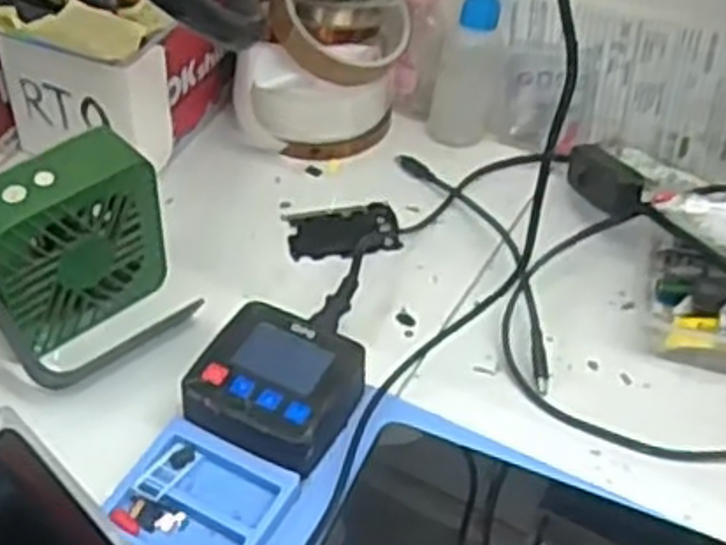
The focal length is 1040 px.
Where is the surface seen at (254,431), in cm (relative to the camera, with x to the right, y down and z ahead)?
(-5.0, 7.2, 46.3)

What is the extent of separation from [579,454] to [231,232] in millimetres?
230

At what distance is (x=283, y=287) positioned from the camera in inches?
22.63

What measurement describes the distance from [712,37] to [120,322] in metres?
0.36

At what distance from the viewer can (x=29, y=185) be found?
19.19 inches

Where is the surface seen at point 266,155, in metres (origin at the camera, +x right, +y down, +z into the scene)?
(-0.064, -0.074, 0.659)

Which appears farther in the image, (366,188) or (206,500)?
(366,188)

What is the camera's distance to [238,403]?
1.542ft

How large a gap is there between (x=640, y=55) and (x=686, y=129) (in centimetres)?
5.3

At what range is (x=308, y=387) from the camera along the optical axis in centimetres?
47.9

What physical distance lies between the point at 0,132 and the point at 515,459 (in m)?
0.37

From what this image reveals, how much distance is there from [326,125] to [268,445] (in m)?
0.24

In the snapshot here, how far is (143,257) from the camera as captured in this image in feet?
1.80

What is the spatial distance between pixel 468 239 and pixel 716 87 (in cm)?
15.9

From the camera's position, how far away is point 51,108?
24.12 inches

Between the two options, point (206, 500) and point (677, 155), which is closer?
point (206, 500)

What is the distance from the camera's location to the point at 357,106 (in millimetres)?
647

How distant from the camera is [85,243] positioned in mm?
522

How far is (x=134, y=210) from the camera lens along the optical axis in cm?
52.5

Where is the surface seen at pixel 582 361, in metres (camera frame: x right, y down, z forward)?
(0.110, 0.046, 0.553)
